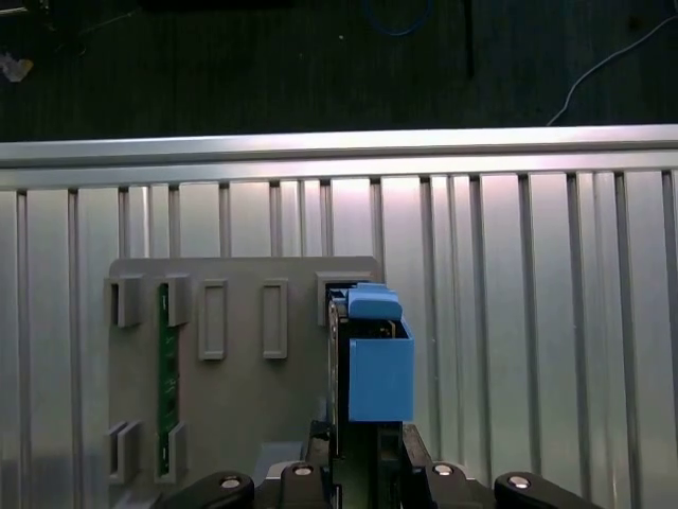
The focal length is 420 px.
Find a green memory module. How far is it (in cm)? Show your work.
Location: (167, 334)
Opposite edges: (167, 285), (167, 472)
Span in the image = 472 - 285 = 187 px
Physical span ~ 13.2 cm
Distance = focal length * physical span / span in the image = 420 * 13.2 / 187 = 29.6 cm
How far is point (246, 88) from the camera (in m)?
1.15
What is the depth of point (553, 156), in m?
0.34
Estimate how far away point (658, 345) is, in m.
0.33
